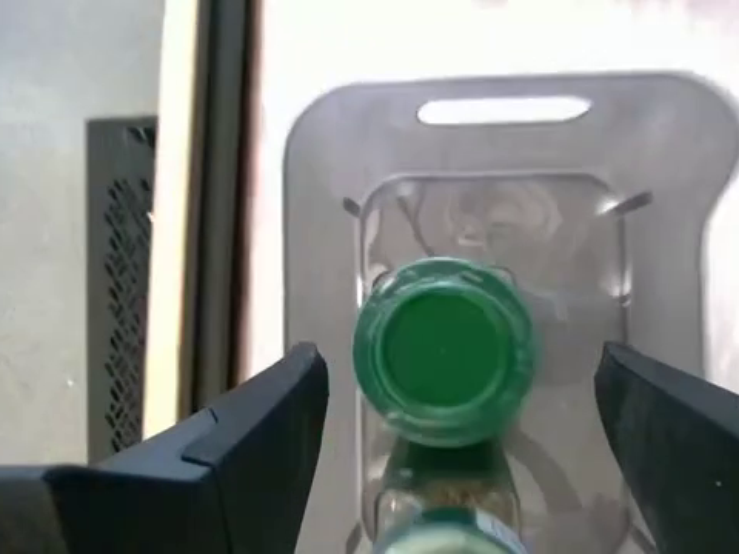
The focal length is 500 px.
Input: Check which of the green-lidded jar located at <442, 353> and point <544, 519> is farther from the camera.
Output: point <544, 519>
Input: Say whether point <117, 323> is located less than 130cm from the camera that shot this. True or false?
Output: true
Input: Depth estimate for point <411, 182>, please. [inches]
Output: 9in
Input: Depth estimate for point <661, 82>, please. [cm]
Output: 22cm
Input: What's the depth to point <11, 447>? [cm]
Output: 121cm
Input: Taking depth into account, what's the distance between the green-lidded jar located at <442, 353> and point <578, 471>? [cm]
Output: 14cm
